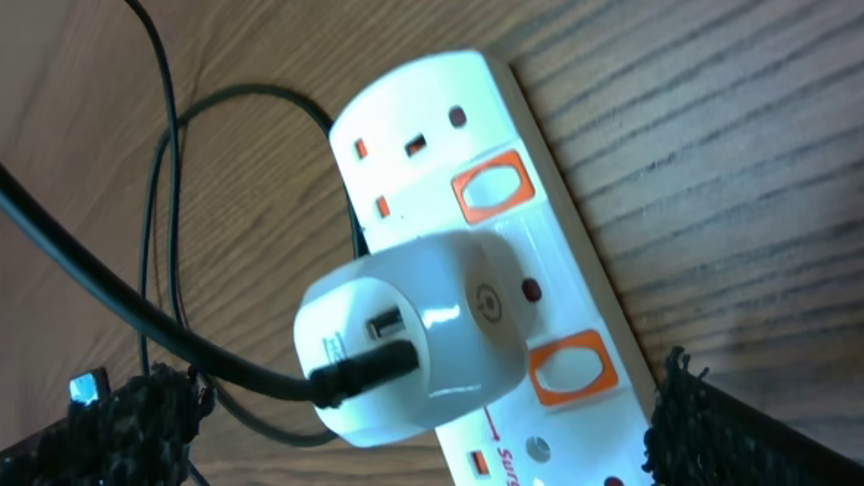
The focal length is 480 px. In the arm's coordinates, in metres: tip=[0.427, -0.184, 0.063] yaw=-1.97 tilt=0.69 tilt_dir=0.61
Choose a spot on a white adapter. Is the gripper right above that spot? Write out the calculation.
White adapter: at (420, 294)
Going straight down, the gripper lands at: (475, 365)
Offset right in the image ≈ -0.013 m
Offset up in the image ≈ 0.015 m
Image right, in the arm's axes = (cos(yaw), sin(yaw)) = (cos(-1.97), sin(-1.97)) = (-0.389, -0.921)
Image up, in the arm's axes = (-sin(yaw), cos(yaw)) = (0.921, -0.389)
Move = offset right × image right + offset up × image up = -0.013 × (-0.389, -0.921) + 0.015 × (0.921, -0.389) = (0.019, 0.006) m
Target = tip + move = (0.427, -0.184) + (0.019, 0.006) = (0.446, -0.178) m
Distance to move = √(0.019² + 0.006²) = 0.01992 m
Lined up (within 0.02 m)? 0.01992 < 0.02, so yes
